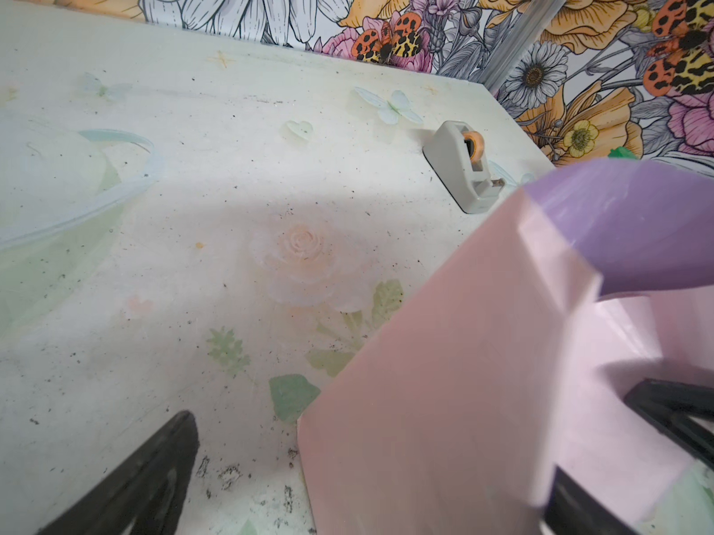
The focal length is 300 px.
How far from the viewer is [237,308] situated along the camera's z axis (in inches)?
8.71

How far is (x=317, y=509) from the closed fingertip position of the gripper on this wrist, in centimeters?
11.3

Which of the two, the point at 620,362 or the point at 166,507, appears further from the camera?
the point at 620,362

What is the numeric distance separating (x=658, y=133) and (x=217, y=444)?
767 mm

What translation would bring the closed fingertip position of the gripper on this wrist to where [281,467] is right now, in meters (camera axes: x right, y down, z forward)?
(-0.040, 0.067, 0.090)

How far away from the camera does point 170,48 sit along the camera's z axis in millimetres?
337

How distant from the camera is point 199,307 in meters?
0.211

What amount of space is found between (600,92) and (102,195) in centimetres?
80.1

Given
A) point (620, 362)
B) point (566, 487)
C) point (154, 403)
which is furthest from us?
point (154, 403)

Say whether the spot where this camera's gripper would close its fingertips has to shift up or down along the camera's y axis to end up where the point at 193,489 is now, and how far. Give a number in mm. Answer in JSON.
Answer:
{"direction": "down", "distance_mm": 66}

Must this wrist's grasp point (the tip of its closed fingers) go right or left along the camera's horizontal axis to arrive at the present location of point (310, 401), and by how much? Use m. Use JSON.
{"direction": "left", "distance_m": 0.026}

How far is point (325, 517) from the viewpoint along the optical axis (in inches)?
6.56

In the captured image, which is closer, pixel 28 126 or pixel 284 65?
pixel 28 126

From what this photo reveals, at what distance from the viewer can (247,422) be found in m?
0.189

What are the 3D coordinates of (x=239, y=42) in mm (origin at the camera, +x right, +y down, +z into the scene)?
(-165, -295, 400)

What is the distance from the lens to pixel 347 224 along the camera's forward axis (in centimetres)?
31.0

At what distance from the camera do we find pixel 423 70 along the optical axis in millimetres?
648

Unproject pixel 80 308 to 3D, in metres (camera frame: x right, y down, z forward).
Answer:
(-0.176, 0.024, 0.180)

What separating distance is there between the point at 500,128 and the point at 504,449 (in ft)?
2.167

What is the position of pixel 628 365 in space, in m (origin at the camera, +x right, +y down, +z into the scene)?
(0.119, 0.040, 0.142)

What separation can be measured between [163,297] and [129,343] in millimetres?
34

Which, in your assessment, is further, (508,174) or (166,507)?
(508,174)

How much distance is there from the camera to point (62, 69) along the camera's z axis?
0.261 meters

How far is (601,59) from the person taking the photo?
583mm

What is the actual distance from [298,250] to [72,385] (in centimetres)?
17.1

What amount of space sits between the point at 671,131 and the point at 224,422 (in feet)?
2.496

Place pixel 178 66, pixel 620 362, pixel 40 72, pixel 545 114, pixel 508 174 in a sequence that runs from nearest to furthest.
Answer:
pixel 620 362
pixel 40 72
pixel 178 66
pixel 508 174
pixel 545 114
